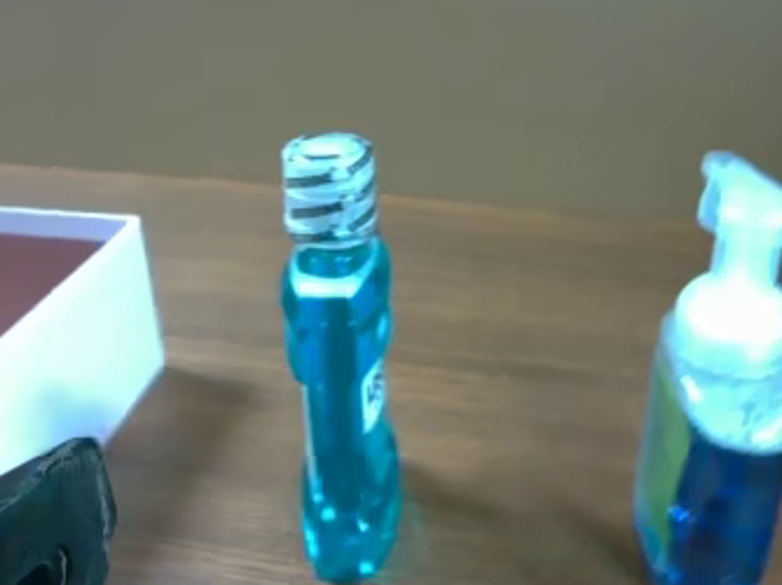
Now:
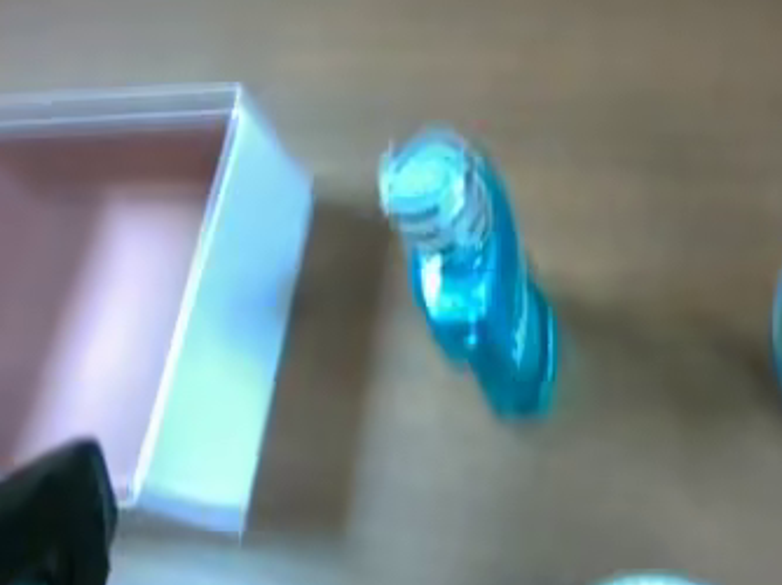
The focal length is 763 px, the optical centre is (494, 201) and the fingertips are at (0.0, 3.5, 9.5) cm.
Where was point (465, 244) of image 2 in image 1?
[347, 223]
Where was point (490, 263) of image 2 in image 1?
[365, 267]
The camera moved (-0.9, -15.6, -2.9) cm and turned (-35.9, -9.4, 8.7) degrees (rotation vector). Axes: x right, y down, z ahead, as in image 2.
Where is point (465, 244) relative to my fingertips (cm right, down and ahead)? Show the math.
Match in image 1: (347, 223)
Lens distortion: small
Corrected for the turn = (347, 223) rotated by (35.9, 9.4, -8.7) degrees = (426, -294)
Disparity in y = -294 - 244 = -538 px
Pixels from centre = -294 - 201 = -495 px
Depth = (focal length * move down - pixels from centre * move ahead) / disparity = (763 * (-15.6) - (-495) * (-2.9)) / (-538) = (-11902.8 - 1435.5) / (-538) = -13338.3 / (-538) = 24.8 cm
Right of the camera = (x - centre x) * depth / focal length = (465 - 494) * 24.8 / 763 = -0.9 cm
Down from the camera = (y - centre y) * depth / focal length = (244 - 201) * 24.8 / 763 = 1.4 cm
Offset = (right, down, depth) - fingertips = (-0.9, 1.4, 24.8) - (0.0, 3.5, 9.5) = (-0.9, -2.1, 15.3) cm
Between the fingers? no
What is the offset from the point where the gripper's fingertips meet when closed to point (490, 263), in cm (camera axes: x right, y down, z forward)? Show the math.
Match in image 1: (365, 267)
Lens distortion: small
Corrected for the turn = (365, 267) rotated by (35.9, 9.4, -8.7) degrees = (457, -240)
Disparity in y = -240 - 263 = -503 px
Pixels from centre = -240 - 201 = -441 px
Depth = (focal length * move down - pixels from centre * move ahead) / disparity = (763 * (-15.6) - (-441) * (-2.9)) / (-503) = (-11902.8 - 1278.9) / (-503) = -13181.7 / (-503) = 26.2 cm
Right of the camera = (x - centre x) * depth / focal length = (490 - 494) * 26.2 / 763 = -0.1 cm
Down from the camera = (y - centre y) * depth / focal length = (263 - 201) * 26.2 / 763 = 2.1 cm
Offset = (right, down, depth) - fingertips = (-0.1, 2.1, 26.2) - (0.0, 3.5, 9.5) = (-0.1, -1.4, 16.7) cm
Between the fingers? no
